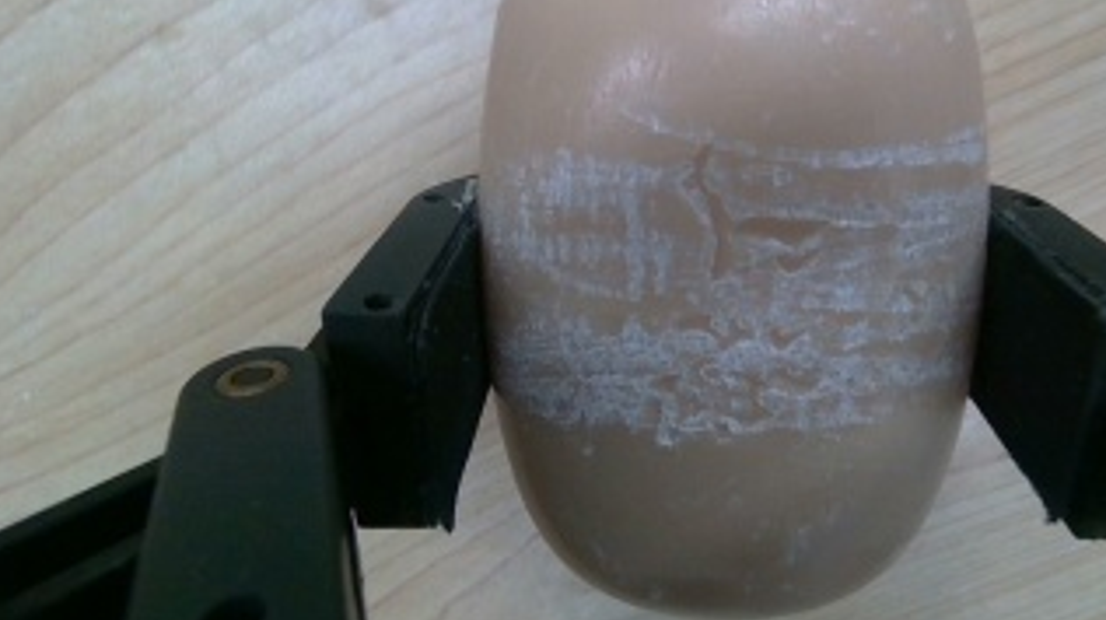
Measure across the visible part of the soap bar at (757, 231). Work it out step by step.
Actual size ~ 4.7 cm
Edges: (484, 231), (981, 231)
Size in pixels = 981 - 484 = 497 px
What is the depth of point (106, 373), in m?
0.132
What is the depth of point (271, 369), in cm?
6.7
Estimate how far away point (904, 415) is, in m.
0.073
